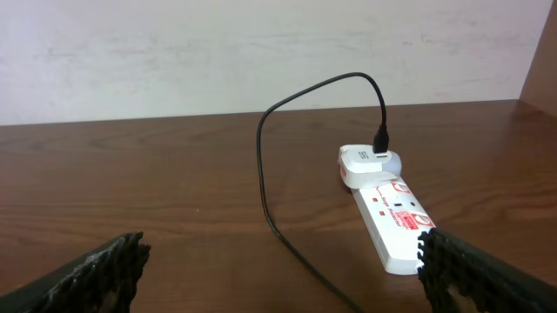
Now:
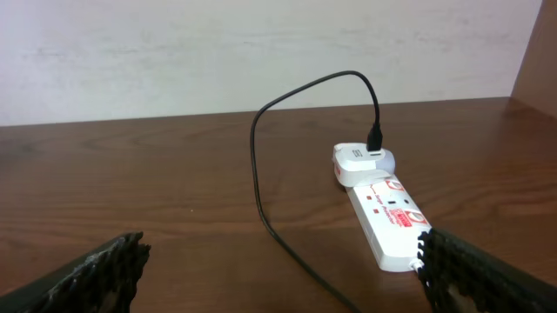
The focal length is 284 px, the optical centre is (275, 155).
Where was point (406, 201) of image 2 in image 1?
[412, 203]
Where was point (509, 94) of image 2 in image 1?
[518, 97]
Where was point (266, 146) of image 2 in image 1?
[272, 147]
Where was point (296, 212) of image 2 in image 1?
[301, 213]
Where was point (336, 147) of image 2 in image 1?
[342, 148]
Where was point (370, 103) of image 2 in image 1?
[377, 104]
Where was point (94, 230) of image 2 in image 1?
[101, 229]
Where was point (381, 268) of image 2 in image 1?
[387, 270]
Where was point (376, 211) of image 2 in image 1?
[382, 213]
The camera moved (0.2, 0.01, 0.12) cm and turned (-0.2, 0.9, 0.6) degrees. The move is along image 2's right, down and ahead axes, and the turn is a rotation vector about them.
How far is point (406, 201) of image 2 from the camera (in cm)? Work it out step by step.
Same point in image 1: (412, 203)
Lens distortion: small
Without the rotation = (412, 203) rotated by (0.2, -0.9, -0.6) degrees = (407, 200)
Shift in x = 407 - 406 = 1 px, too small to triangulate
Depth by eye ≈ 30.2 cm
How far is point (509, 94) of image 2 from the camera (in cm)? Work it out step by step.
Same point in image 1: (518, 97)
Lens distortion: small
Without the rotation = (518, 97) rotated by (0.2, -0.9, -0.6) degrees = (510, 94)
Shift in x = 510 - 509 = 1 px, too small to triangulate
Depth by eye ≈ 61.7 cm
